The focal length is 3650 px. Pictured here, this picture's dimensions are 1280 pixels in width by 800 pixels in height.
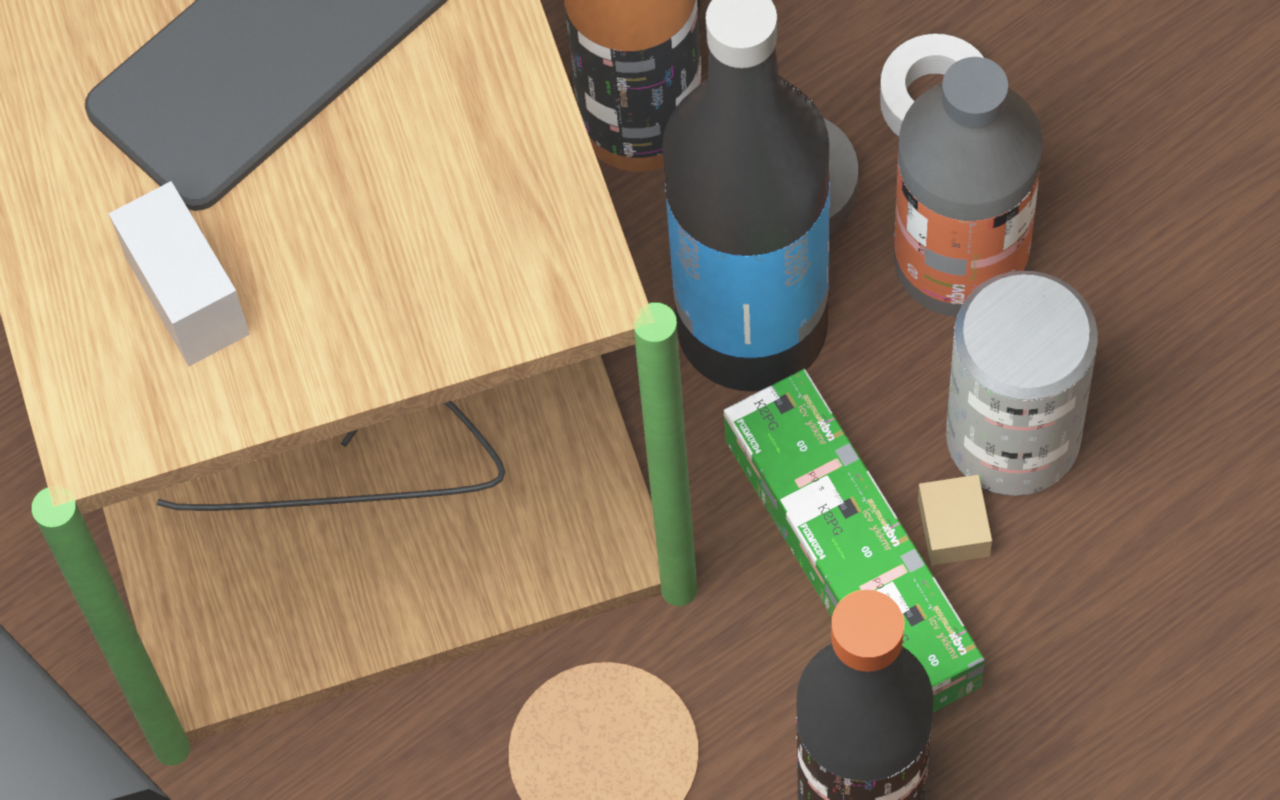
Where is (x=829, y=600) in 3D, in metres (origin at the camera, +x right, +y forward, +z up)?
(0.091, 1.744, -0.096)

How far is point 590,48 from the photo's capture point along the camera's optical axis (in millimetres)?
1762

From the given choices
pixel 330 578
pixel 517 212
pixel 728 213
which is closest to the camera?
pixel 517 212

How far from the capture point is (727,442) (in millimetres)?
1796

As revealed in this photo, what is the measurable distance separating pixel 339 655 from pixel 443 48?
0.339 m

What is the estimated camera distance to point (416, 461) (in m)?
1.787

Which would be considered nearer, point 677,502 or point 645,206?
point 677,502

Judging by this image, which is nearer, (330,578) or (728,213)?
(728,213)

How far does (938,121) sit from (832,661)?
29.2 centimetres

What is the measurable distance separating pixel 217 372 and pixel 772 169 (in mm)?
281

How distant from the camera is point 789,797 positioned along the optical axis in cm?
172.3

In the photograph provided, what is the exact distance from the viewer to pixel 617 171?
1.865m

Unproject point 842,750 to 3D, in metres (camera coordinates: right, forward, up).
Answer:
(0.088, 1.580, -0.152)

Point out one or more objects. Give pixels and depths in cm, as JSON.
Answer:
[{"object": "block", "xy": [180, 274], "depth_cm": 146.8}]

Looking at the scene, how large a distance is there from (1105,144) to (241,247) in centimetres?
53.2

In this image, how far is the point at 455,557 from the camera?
5.790 feet

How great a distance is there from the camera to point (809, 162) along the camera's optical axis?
5.374 ft

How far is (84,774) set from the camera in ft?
3.729
